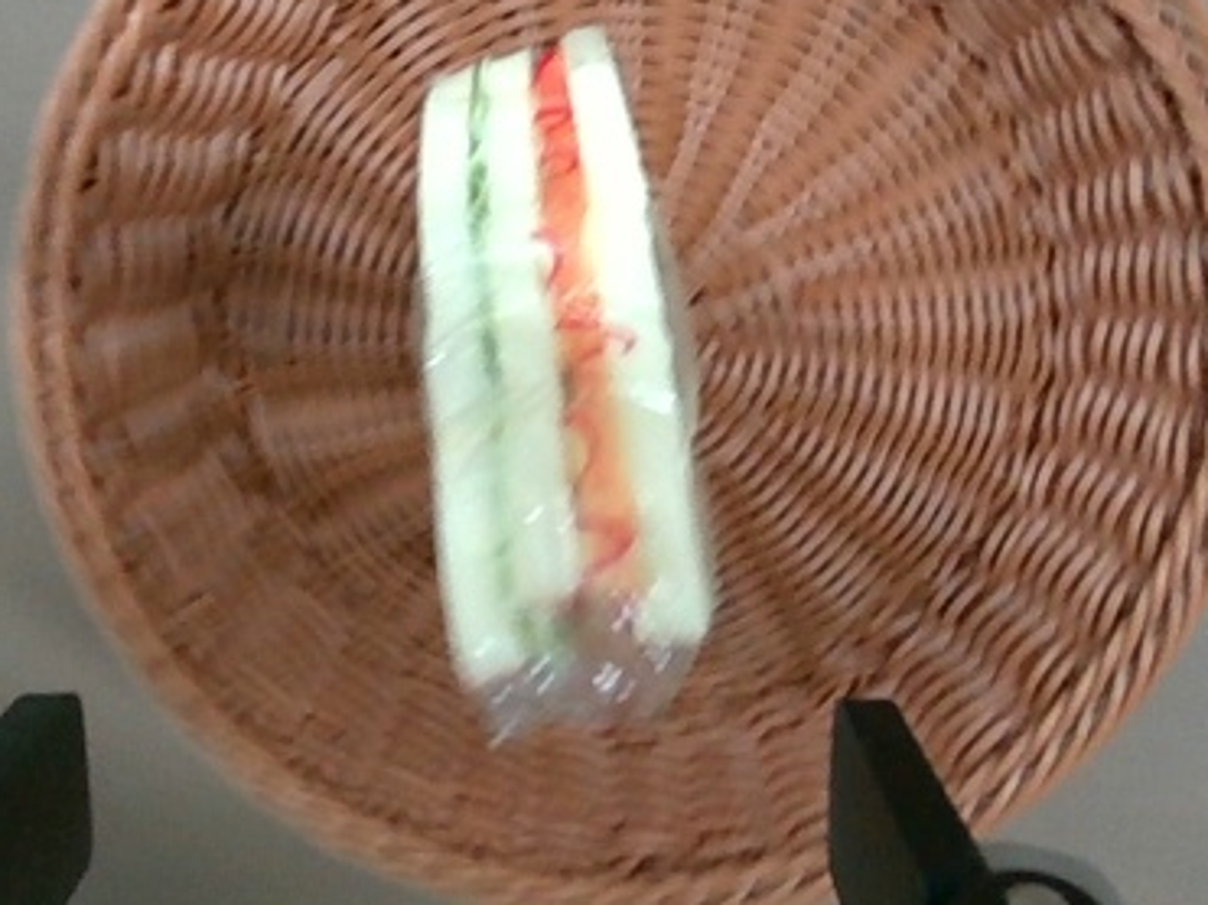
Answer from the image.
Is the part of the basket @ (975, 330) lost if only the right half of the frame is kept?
no
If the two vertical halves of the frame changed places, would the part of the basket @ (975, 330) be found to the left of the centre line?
yes
